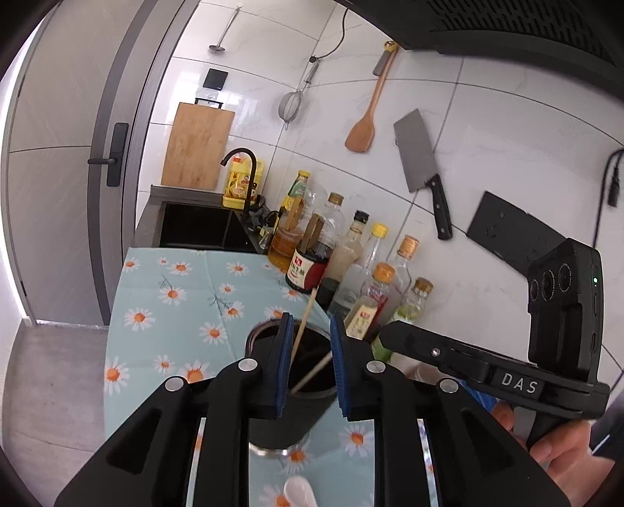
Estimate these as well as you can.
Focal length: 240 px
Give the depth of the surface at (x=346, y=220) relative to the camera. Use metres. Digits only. 0.627
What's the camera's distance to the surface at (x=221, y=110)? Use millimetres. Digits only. 814
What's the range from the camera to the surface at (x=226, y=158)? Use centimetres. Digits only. 77.4
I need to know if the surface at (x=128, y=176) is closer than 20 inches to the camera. no
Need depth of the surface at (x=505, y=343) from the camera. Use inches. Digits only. 11.3
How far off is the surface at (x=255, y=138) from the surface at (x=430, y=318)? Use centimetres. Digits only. 99.3
